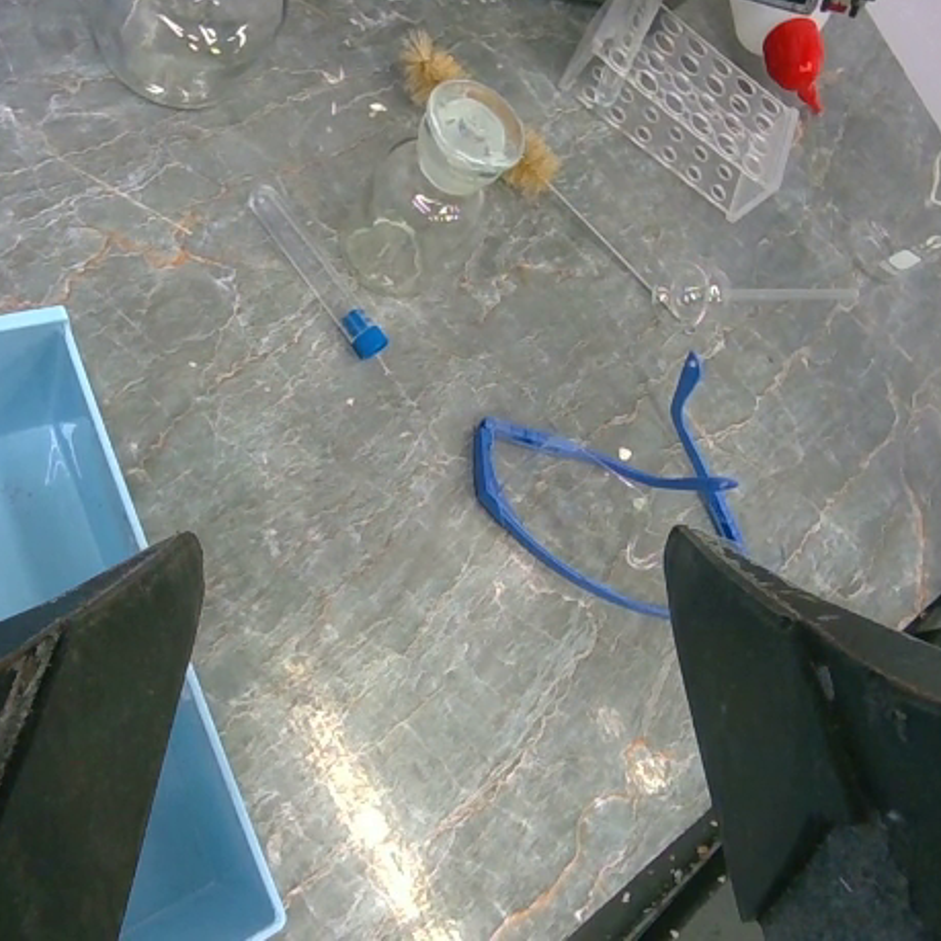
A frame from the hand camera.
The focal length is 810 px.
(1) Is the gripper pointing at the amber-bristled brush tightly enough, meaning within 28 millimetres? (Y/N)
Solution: N
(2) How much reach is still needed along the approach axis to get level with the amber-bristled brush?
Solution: 297 millimetres
